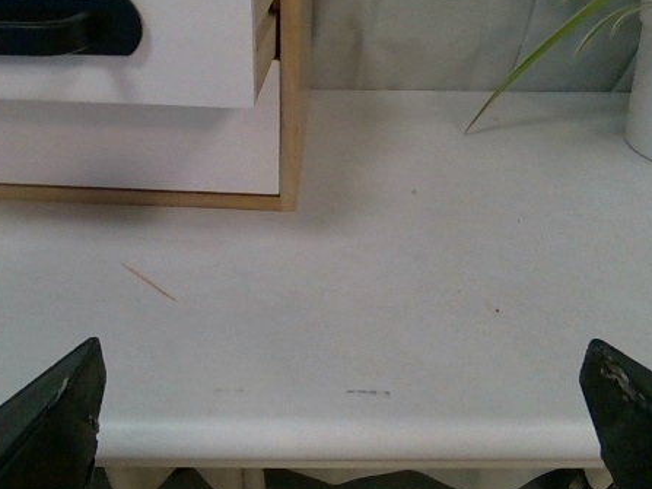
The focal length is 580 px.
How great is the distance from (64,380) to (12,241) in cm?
35.2

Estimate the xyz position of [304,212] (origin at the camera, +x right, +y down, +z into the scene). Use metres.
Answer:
(-0.017, -0.024, 0.437)

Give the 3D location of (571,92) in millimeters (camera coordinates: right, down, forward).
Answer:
(284, -177, 688)

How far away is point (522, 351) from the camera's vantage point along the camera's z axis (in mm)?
323

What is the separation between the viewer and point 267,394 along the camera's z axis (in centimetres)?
28.8

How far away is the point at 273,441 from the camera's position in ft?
0.885

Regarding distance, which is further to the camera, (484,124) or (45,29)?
(484,124)

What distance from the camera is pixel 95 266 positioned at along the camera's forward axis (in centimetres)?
36.8

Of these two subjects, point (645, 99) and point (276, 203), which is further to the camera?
point (645, 99)

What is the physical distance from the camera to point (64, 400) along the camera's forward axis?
84mm

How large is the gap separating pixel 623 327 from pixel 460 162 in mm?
219

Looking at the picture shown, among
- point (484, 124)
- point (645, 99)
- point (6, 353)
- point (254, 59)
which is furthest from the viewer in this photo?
point (484, 124)

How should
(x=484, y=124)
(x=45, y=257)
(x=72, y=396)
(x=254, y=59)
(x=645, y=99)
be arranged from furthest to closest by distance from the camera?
(x=484, y=124) → (x=645, y=99) → (x=45, y=257) → (x=254, y=59) → (x=72, y=396)

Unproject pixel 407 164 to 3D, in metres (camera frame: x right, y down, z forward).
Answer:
(0.071, -0.071, 0.516)

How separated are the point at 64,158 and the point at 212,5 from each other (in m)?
0.220

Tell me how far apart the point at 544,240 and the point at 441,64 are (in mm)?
318

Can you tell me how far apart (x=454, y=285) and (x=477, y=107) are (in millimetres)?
332

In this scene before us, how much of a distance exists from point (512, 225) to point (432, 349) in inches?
6.16

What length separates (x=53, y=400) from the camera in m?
0.081

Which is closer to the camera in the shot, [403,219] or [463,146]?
[403,219]

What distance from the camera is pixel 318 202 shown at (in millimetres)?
450

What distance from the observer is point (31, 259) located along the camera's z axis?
371 millimetres

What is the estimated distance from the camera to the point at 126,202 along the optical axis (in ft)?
1.424
